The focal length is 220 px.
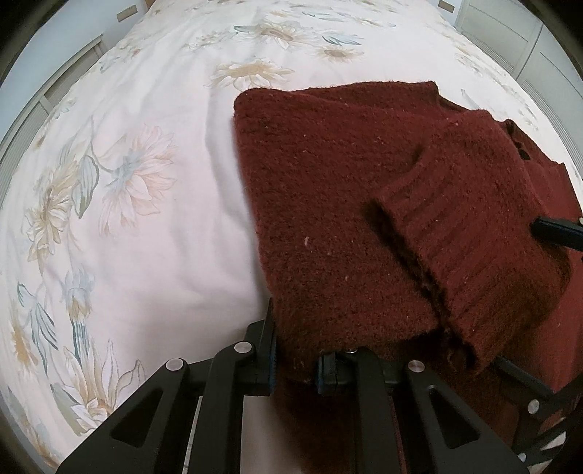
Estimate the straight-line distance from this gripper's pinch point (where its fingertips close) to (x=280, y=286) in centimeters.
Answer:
4.3

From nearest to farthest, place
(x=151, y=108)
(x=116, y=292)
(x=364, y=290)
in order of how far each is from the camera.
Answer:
(x=364, y=290)
(x=116, y=292)
(x=151, y=108)

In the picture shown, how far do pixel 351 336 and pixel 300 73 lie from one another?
0.190 m

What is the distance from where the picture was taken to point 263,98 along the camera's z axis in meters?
0.122

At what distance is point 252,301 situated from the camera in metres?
0.111

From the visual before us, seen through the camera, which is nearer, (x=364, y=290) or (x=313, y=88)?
(x=364, y=290)

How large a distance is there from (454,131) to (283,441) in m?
0.215

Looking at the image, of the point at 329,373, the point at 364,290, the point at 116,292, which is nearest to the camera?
the point at 329,373

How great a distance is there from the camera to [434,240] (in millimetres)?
92

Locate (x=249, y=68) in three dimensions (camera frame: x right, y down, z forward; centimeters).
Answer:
(-3.8, -15.2, 14.5)

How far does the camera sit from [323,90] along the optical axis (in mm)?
134

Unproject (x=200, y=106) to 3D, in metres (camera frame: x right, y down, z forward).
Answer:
(-0.069, -0.104, 0.134)

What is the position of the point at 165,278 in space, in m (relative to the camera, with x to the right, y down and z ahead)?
(-0.073, 0.018, 0.113)

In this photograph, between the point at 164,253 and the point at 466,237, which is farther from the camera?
the point at 164,253

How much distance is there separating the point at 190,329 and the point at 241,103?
140 millimetres

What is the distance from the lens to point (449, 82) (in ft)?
0.643

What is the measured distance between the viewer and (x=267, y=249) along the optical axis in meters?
0.098

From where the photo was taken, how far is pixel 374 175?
106mm

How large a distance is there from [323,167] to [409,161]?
0.167 feet

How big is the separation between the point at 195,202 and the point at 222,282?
4.9cm

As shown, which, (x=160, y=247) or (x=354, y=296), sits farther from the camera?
(x=160, y=247)

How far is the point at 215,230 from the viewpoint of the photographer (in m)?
0.116

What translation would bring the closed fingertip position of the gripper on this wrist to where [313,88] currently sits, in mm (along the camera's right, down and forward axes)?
(14, -151, 6)

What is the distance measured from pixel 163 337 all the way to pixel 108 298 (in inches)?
2.03

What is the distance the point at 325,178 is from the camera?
105mm

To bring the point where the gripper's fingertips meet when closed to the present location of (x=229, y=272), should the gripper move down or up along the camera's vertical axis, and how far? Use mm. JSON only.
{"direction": "up", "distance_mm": 21}

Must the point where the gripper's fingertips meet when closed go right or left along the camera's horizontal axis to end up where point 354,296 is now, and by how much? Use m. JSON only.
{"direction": "right", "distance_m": 0.025}
